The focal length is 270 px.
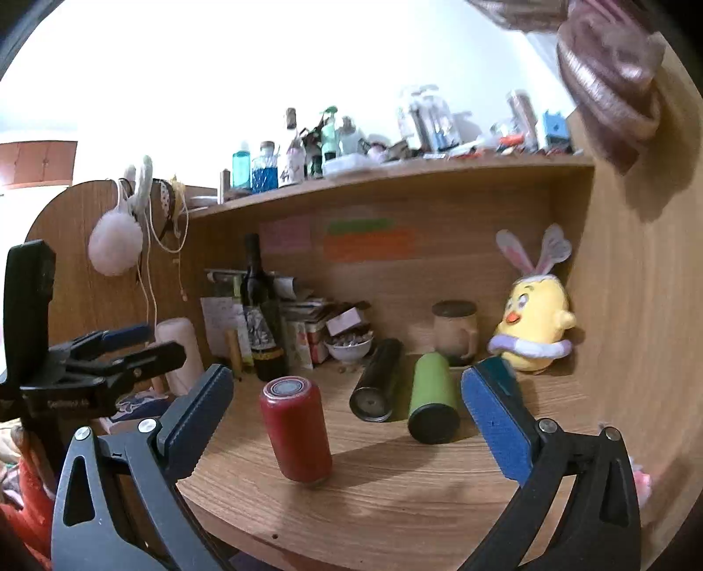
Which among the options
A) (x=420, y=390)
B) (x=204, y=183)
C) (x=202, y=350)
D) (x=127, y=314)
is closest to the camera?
(x=420, y=390)

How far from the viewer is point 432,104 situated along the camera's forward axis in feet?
1.463

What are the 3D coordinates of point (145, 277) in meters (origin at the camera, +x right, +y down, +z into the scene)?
(-0.399, -0.028, 0.432)

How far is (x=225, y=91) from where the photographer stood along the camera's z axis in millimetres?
646

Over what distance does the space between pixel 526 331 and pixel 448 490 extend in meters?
0.294

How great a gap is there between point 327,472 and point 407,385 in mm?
254

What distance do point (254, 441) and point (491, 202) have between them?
24.32 inches

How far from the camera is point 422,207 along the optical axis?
546 millimetres

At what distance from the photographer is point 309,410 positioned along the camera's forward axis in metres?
0.232

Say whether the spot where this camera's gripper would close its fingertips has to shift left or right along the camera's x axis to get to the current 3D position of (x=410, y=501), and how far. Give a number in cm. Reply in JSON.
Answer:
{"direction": "right", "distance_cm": 6.5}

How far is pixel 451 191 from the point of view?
0.494m

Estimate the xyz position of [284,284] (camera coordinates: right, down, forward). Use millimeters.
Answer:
(-127, -16, 547)

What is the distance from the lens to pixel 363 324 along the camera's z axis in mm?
596

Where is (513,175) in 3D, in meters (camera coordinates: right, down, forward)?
(0.263, -0.184, 0.339)

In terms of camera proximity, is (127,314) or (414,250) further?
(414,250)

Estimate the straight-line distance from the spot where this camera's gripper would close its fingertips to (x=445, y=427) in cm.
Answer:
24.3

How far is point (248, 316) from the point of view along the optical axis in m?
0.500

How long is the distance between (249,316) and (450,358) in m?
0.398

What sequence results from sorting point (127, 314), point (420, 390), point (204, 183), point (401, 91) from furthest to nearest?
point (204, 183) > point (401, 91) > point (127, 314) > point (420, 390)

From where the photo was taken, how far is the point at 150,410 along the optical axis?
36.1 cm

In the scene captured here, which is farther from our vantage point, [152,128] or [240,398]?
[152,128]

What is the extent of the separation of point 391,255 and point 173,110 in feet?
3.360

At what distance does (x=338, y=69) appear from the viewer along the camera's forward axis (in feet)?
1.753

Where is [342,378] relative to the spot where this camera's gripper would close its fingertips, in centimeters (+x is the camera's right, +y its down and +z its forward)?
(-0.9, 13.4, 39.1)

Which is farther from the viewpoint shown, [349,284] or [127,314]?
[349,284]

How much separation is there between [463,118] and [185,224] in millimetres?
665

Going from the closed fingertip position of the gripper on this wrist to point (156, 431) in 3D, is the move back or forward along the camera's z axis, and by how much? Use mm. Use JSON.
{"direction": "back", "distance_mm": 67}
